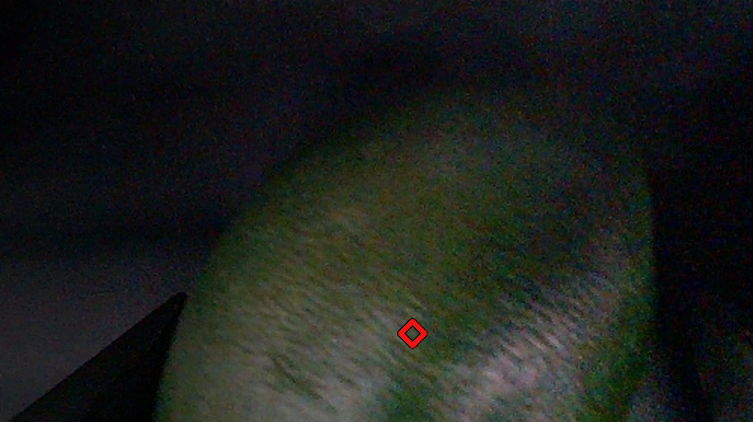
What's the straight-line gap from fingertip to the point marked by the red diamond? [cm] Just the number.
4

